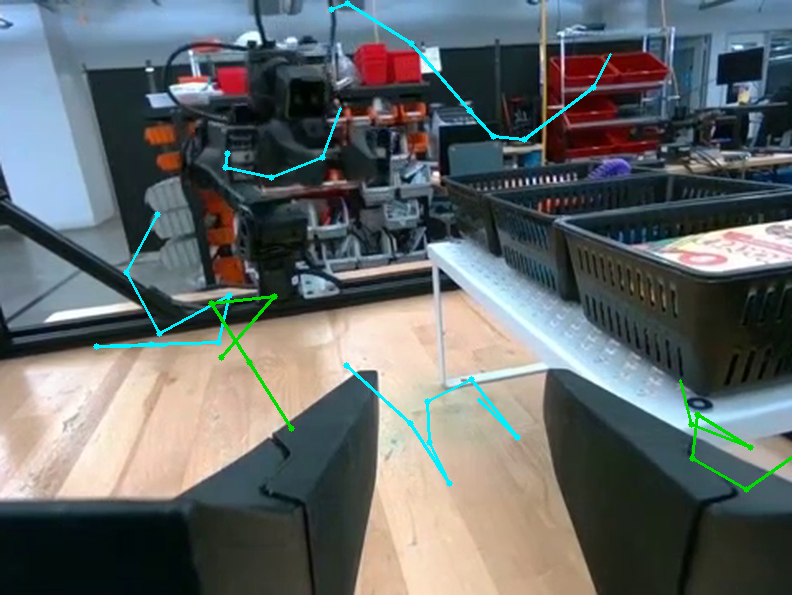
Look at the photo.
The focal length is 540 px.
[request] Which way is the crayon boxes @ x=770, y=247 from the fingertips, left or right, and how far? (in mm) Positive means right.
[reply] +140
